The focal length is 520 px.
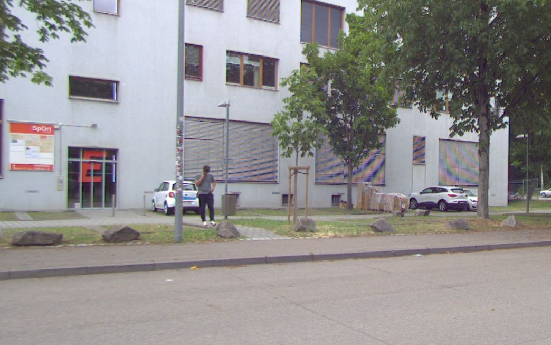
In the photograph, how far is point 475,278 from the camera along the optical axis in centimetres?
779

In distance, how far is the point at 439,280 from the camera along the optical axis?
7715 millimetres

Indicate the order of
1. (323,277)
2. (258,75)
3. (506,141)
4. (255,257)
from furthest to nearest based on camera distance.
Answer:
(506,141) > (258,75) > (255,257) > (323,277)

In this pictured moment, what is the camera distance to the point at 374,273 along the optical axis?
27.0ft

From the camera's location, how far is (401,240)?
1200 cm

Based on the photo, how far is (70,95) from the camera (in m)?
26.6

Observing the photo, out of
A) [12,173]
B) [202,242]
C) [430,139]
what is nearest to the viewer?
[202,242]

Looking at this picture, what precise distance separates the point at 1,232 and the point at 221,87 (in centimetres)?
1921

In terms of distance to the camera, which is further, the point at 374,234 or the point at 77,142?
the point at 77,142

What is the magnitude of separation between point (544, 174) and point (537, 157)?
26231mm

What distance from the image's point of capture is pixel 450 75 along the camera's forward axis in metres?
17.3

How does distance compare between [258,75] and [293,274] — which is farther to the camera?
[258,75]

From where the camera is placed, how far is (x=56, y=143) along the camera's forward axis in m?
26.3

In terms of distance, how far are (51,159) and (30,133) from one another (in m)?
1.44

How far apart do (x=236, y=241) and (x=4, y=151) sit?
18.4 metres

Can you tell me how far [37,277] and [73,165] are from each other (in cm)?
2517

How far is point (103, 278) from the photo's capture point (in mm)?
7682

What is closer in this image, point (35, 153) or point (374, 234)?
point (374, 234)

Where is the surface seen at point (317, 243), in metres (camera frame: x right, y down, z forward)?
(0.92, 1.48, 11.18)

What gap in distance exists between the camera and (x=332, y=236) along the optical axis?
12329mm

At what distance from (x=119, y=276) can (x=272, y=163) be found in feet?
78.9

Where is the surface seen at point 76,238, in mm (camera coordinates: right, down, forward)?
(-4005, 1284, 11024)

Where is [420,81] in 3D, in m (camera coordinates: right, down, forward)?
(5.57, -3.32, 19.43)
